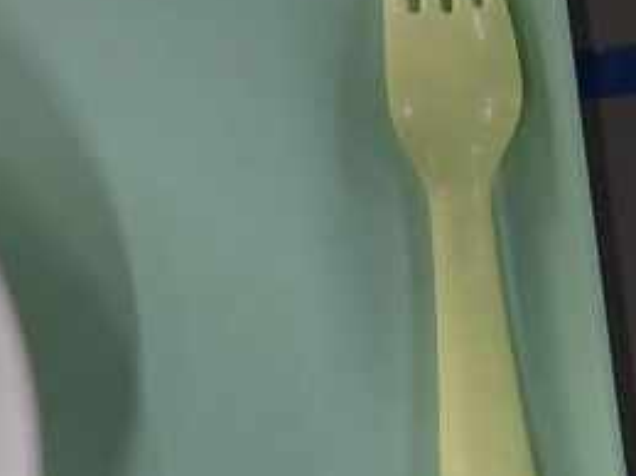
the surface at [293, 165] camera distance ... 8.7 inches
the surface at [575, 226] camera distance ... 8.6 inches
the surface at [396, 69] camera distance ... 8.4 inches
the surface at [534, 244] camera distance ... 8.7 inches
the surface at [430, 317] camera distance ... 8.8 inches
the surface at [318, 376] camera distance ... 8.9 inches
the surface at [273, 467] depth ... 8.9 inches
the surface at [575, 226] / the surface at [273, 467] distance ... 3.0 inches
